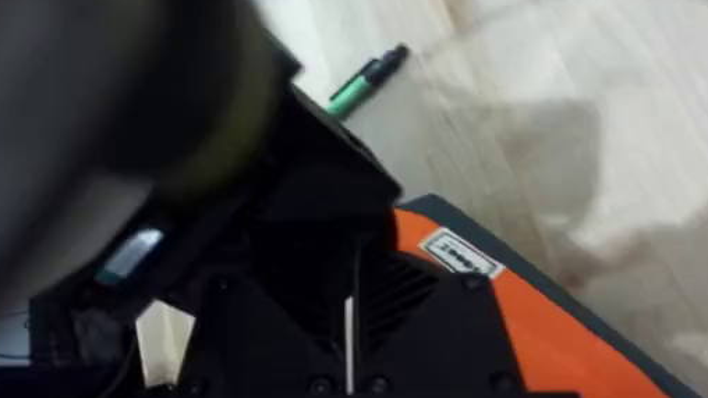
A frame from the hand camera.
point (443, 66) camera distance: 12.4 in.
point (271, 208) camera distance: 6.6 in.
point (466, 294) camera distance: 6.1 in.
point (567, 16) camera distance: 11.0 in.
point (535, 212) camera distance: 10.9 in.
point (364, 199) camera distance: 7.3 in.
